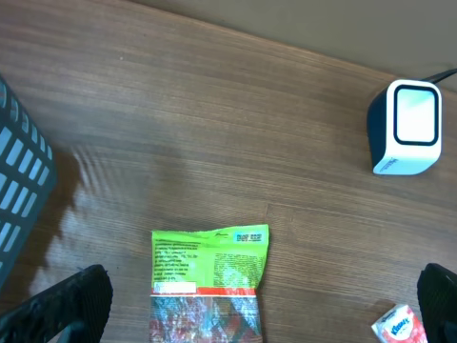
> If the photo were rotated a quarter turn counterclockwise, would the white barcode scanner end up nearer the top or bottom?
top
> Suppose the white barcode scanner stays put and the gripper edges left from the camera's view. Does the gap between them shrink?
no
